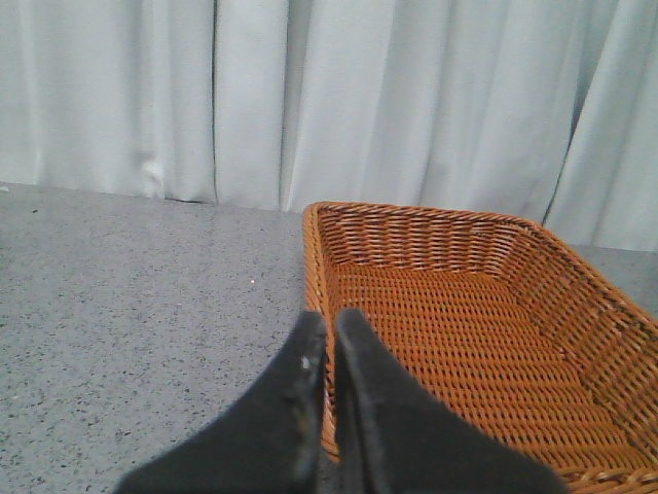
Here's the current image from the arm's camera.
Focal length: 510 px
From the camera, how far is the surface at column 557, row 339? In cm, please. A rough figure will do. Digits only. 41
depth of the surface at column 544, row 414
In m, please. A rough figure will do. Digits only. 0.33
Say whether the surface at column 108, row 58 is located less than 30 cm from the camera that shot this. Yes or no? No
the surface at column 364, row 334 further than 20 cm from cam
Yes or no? No
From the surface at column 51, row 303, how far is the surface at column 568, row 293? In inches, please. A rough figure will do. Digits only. 16
